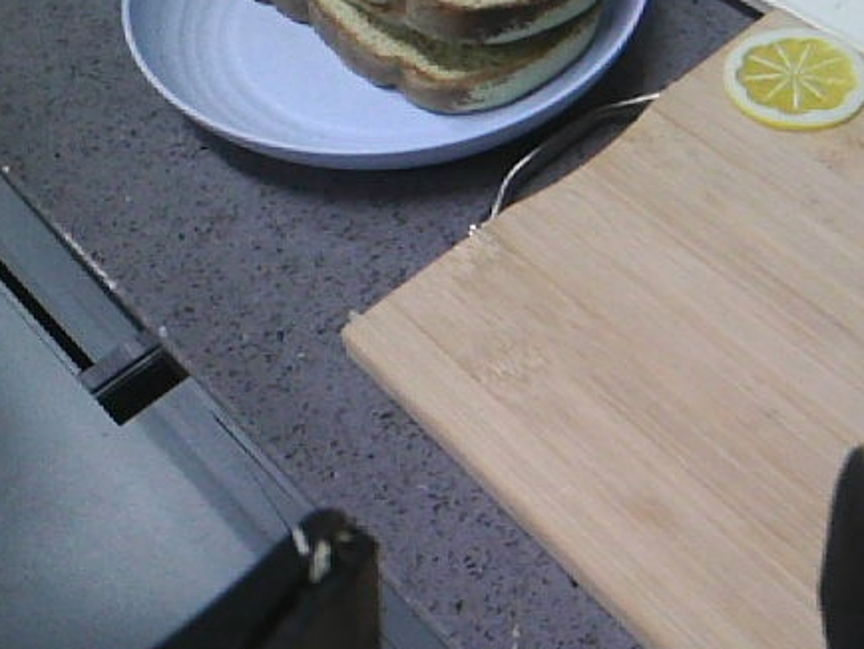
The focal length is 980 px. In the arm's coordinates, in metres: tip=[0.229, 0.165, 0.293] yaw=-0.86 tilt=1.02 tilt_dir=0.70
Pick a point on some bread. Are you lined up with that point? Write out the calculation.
Bread: pixel (448, 78)
Spot straight below the gripper: below the picture
Error right in the picture ≈ -0.051 m
Error up in the picture ≈ 0.270 m
Picture right, in the arm's axes = (cos(yaw), sin(yaw)) = (cos(-0.86), sin(-0.86)) = (0.652, -0.758)
Picture up, in the arm's axes = (-sin(yaw), cos(yaw)) = (0.758, 0.652)
Move = error right × picture right + error up × picture up = -0.051 × (0.652, -0.758) + 0.270 × (0.758, 0.652) = (0.171, 0.215) m
Target = tip + move = (0.229, 0.165) + (0.171, 0.215) = (0.400, 0.380) m
Distance to move = √(0.171² + 0.215²) = 0.275 m
Lined up (within 0.02 m)? 0.275 ≥ 0.02, so no
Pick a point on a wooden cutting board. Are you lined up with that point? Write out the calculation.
Wooden cutting board: pixel (655, 357)
Spot straight below the gripper: below the picture
Error right in the picture ≈ 0.025 m
Error up in the picture ≈ 0.141 m
Picture right, in the arm's axes = (cos(yaw), sin(yaw)) = (cos(-0.86), sin(-0.86)) = (0.652, -0.758)
Picture up, in the arm's axes = (-sin(yaw), cos(yaw)) = (0.758, 0.652)
Move = error right × picture right + error up × picture up = 0.025 × (0.652, -0.758) + 0.141 × (0.758, 0.652) = (0.123, 0.073) m
Target = tip + move = (0.229, 0.165) + (0.123, 0.073) = (0.352, 0.238) m
Distance to move = √(0.123² + 0.073²) = 0.143 m
Lined up (within 0.02 m)? 0.143 ≥ 0.02, so no
